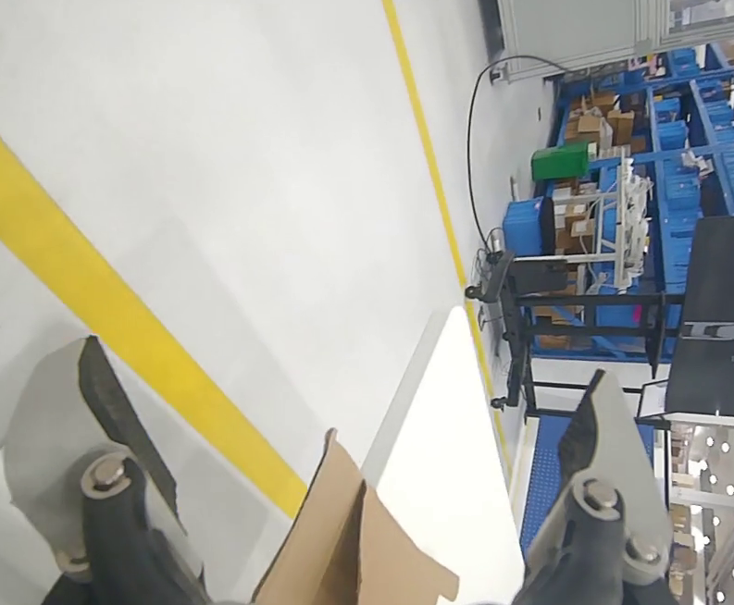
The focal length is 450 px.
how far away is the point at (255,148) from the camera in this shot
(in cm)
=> Around 104.6cm.
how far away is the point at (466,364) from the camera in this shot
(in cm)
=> Around 37.1cm.
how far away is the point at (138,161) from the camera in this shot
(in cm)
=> Around 78.8cm.
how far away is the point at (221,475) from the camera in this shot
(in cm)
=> Around 92.7cm.
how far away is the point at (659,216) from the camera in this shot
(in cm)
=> Around 339.0cm.
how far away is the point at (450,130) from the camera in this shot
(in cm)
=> Around 221.5cm.
